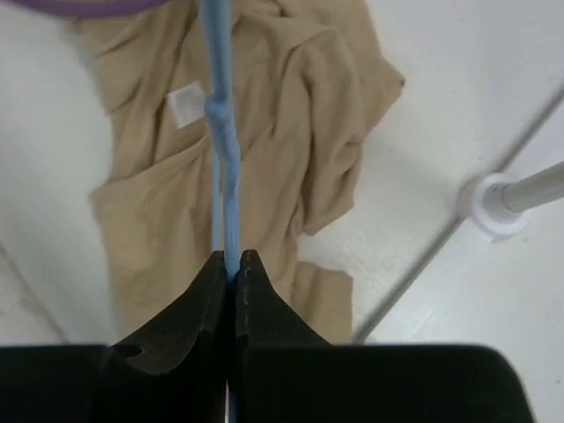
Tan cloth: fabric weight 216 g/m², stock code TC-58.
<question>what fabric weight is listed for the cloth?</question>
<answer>216 g/m²</answer>
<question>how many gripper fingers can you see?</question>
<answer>Two black gripper fingers are visible.</answer>
<question>How much is the distance from the surface at 553,239 to the t-shirt @ 299,115?</question>
<answer>265 millimetres.</answer>
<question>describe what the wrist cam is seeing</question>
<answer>A black gripper is at the bottom of the view, with a thin blue strip or rod running up from between its fingers. Behind it, a crumpled tan cloth with a small pale tag lies on a white surface. Part of a purple object shows at the top left, and a pale pole with a round base is on the right.</answer>
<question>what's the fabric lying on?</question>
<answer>It's lying on a plain white surface.</answer>
